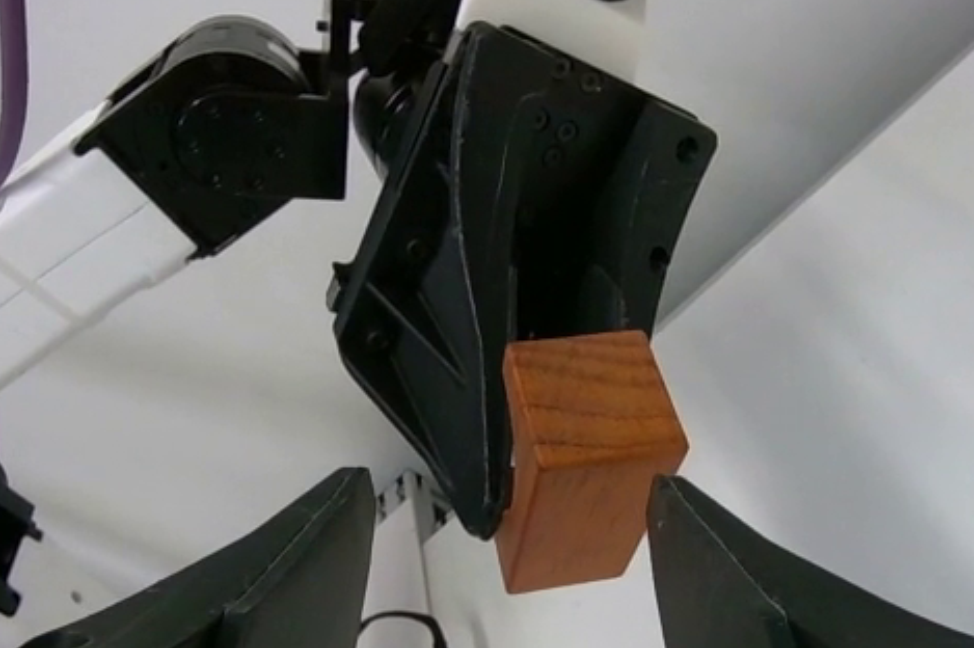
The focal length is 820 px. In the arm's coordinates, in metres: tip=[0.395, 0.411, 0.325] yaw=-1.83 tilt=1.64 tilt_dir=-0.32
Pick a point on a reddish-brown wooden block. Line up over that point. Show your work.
Reddish-brown wooden block: at (599, 428)
Going straight down, the gripper lands at: (532, 512)
Offset right in the image ≈ 0.017 m
Offset up in the image ≈ 0.010 m
Image right, in the arm's axes = (cos(yaw), sin(yaw)) = (cos(-1.83), sin(-1.83)) = (-0.256, -0.967)
Image up, in the arm's axes = (-sin(yaw), cos(yaw)) = (0.967, -0.256)
Move = offset right × image right + offset up × image up = 0.017 × (-0.256, -0.967) + 0.010 × (0.967, -0.256) = (0.005, -0.019) m
Goal = tip + move = (0.395, 0.411) + (0.005, -0.019) = (0.400, 0.392) m
Distance to move = √(0.005² + (-0.019)²) = 0.01965 m
Lined up before the move (within 0.02 m)? 0.01965 < 0.02, so yes
